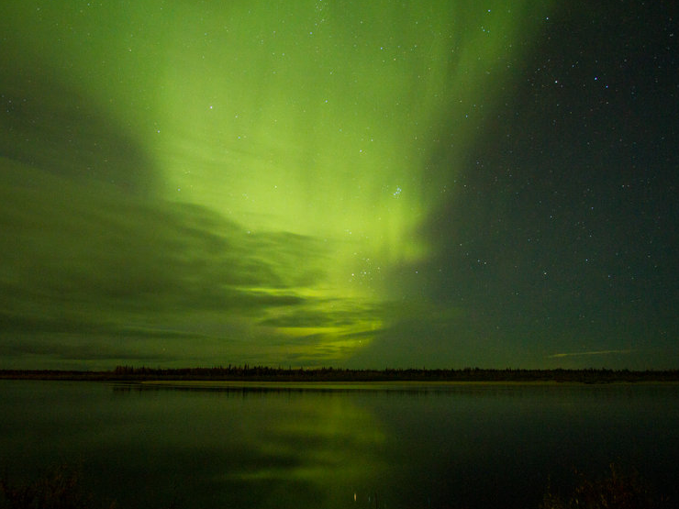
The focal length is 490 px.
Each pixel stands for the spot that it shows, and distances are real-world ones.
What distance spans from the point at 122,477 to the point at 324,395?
1981 inches

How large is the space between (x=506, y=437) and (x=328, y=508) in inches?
638

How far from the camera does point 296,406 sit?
49244 millimetres

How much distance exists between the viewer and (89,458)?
21.4 metres

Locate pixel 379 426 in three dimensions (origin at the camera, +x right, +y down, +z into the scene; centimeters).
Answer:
(268, 1171, 3256)

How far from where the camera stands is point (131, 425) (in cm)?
3307

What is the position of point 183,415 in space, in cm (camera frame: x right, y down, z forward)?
(-1274, 1322, 3898)

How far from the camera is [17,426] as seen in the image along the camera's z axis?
32594mm

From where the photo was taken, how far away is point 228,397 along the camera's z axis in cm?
6348

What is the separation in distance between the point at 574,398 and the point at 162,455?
52285mm

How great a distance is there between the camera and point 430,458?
71.1ft

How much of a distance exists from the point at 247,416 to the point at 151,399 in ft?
80.8

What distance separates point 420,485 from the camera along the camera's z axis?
16.8 meters

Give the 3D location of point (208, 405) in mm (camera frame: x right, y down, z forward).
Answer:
(-13509, 15726, 49521)

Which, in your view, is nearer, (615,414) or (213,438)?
(213,438)

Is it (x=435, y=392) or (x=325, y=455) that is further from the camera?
(x=435, y=392)

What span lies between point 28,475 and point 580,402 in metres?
51.7

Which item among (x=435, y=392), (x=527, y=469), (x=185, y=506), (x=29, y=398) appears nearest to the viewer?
(x=185, y=506)

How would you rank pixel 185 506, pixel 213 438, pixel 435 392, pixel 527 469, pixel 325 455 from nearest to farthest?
pixel 185 506
pixel 527 469
pixel 325 455
pixel 213 438
pixel 435 392

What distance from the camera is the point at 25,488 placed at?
9.28 metres

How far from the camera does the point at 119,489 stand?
15980mm

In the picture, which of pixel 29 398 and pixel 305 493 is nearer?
pixel 305 493

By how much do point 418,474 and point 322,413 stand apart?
81.0ft
